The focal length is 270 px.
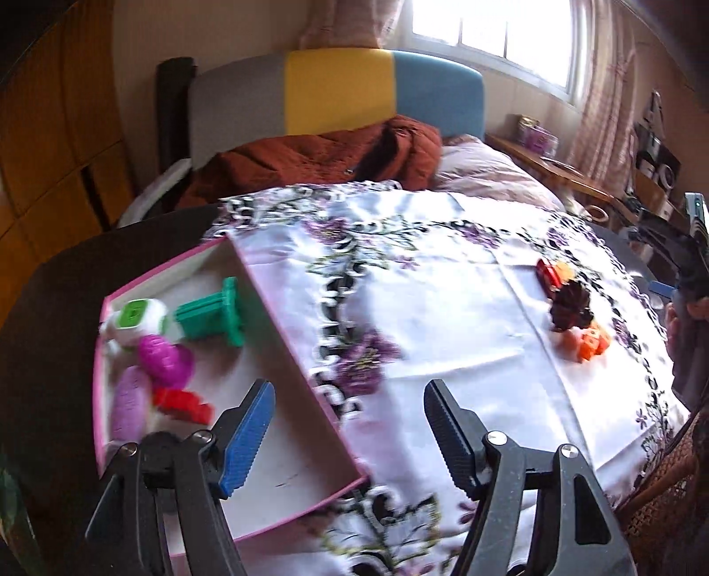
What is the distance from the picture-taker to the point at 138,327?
0.193 meters

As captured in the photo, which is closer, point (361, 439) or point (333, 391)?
point (361, 439)

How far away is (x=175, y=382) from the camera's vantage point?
19.8cm

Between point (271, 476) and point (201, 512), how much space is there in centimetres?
13.4

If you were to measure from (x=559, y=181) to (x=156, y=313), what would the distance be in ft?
3.932

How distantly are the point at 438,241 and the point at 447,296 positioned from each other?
109mm

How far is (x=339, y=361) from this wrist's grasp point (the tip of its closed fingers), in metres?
0.100

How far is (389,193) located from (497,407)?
38.7 cm

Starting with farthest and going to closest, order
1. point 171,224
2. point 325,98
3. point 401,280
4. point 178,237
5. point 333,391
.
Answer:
point 325,98, point 171,224, point 178,237, point 401,280, point 333,391

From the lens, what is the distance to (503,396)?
0.200 meters

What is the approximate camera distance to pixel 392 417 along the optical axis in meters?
0.190

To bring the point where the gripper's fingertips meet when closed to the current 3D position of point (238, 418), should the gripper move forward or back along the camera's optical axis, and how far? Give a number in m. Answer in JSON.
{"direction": "back", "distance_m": 0.047}

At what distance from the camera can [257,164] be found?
632 millimetres

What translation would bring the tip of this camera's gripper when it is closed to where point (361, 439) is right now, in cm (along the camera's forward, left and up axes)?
(5.3, -1.0, -6.0)

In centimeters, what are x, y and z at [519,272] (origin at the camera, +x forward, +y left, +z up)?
(32.1, -23.6, 5.2)

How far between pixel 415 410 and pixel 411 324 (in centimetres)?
8.5

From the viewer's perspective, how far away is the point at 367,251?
0.324m

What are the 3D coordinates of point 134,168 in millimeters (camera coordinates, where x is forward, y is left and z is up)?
(943, 1107, 732)

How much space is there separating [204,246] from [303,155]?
1.739 feet

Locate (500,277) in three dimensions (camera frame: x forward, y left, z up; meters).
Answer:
(0.311, -0.196, 0.042)

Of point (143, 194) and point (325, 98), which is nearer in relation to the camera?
point (143, 194)

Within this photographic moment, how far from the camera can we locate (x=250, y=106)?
0.702m

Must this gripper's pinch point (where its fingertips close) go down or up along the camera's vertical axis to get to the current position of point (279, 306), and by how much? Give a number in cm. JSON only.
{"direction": "up", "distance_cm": 3.8}

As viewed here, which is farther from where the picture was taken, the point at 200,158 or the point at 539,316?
the point at 200,158

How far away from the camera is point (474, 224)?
0.390 m

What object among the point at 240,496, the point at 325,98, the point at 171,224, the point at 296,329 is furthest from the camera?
the point at 325,98

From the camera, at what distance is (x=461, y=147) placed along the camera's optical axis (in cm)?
70.9
